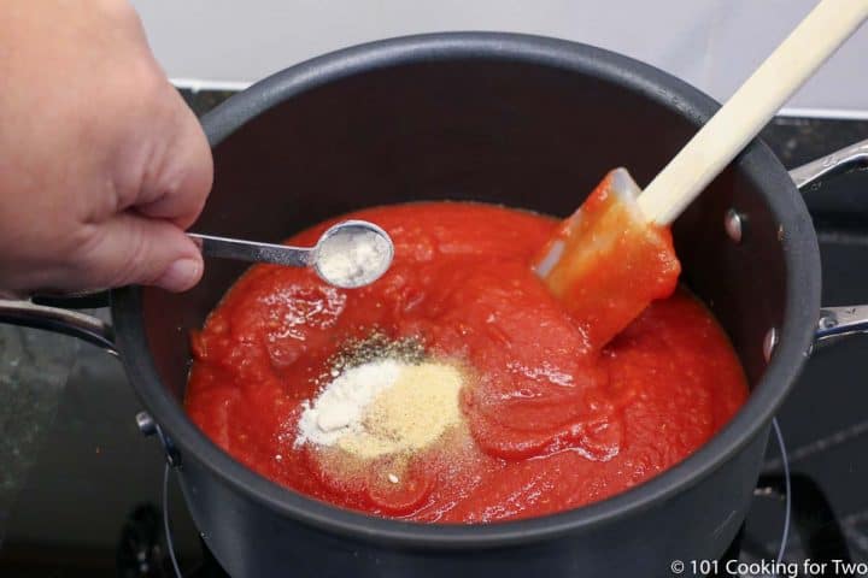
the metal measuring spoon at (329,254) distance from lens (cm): 55.8
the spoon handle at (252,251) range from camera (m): 0.504
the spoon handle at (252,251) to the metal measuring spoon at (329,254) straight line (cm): 5.8
